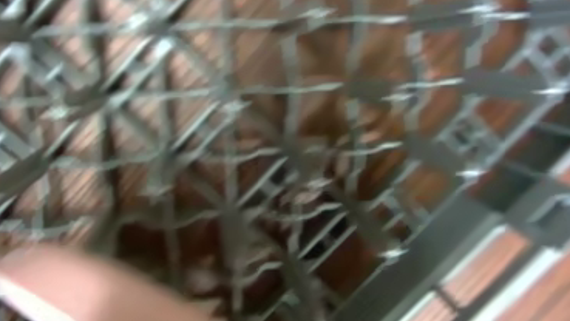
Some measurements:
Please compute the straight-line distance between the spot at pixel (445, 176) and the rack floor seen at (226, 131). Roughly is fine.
143 millimeters

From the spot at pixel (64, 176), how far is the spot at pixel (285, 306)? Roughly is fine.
160 millimeters

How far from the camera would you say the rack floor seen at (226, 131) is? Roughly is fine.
296 millimeters

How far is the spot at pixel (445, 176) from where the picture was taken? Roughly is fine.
326 millimeters

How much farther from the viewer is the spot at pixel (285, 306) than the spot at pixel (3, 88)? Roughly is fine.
48 millimeters

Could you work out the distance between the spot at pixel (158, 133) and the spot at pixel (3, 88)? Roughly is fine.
90 millimeters

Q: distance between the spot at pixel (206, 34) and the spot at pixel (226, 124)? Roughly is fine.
52 millimeters

